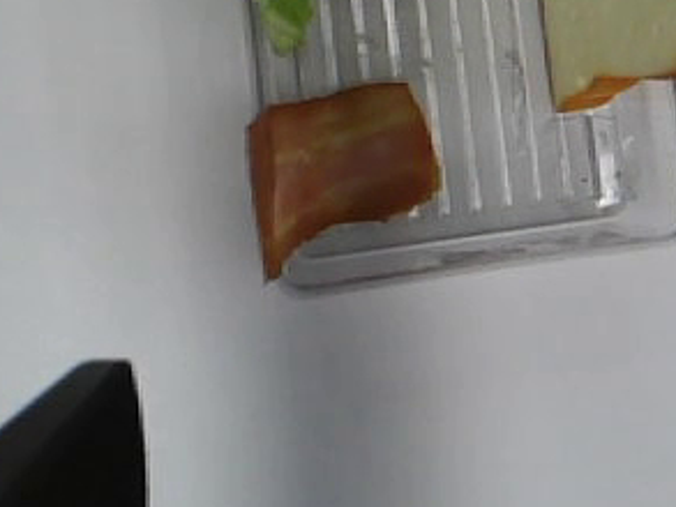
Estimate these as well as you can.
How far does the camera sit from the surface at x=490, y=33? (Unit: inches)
~15.3 inches
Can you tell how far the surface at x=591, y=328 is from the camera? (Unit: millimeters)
~395 millimeters
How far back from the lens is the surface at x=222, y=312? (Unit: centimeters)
~38.3 centimeters
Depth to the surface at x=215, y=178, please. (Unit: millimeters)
~381 millimeters
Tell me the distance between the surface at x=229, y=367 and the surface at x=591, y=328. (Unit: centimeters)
~12.4 centimeters
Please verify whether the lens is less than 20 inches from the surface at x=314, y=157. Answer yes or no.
yes
